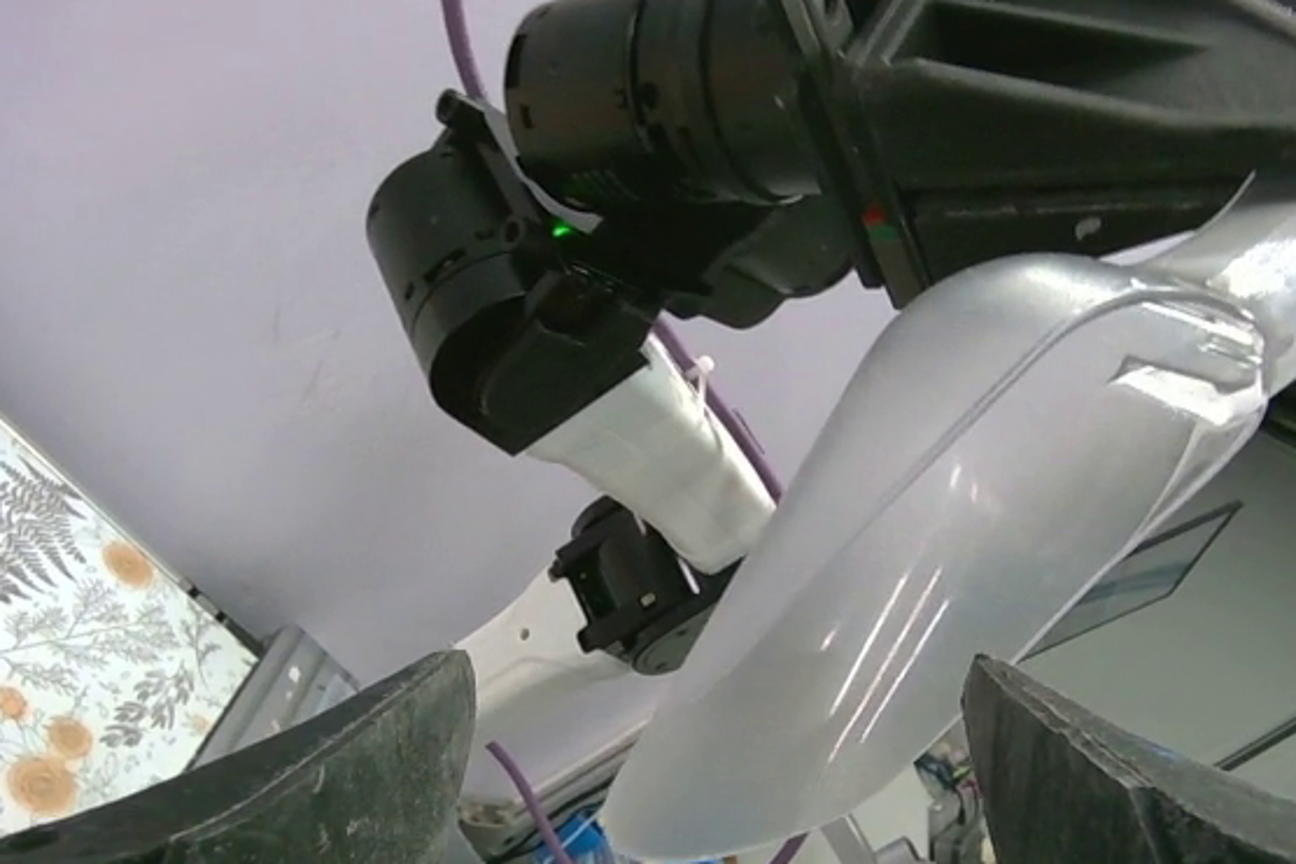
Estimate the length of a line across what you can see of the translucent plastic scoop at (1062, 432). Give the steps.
Real size ≈ 5.4 cm
Endpoints: (928, 292), (1152, 526)
Size in pixels = √((1152 - 928)² + (526 - 292)²) = 324 px
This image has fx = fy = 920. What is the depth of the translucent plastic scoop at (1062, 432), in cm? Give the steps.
Distance = focal length · real size / size in pixels = 920 · 5.4 / 324 = 15.3 cm
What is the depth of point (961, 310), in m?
0.15
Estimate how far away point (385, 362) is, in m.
0.74
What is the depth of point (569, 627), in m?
0.49
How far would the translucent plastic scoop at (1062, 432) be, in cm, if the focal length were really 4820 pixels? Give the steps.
Distance = focal length · real size / size in pixels = 4820 · 5.4 / 324 = 80.3 cm
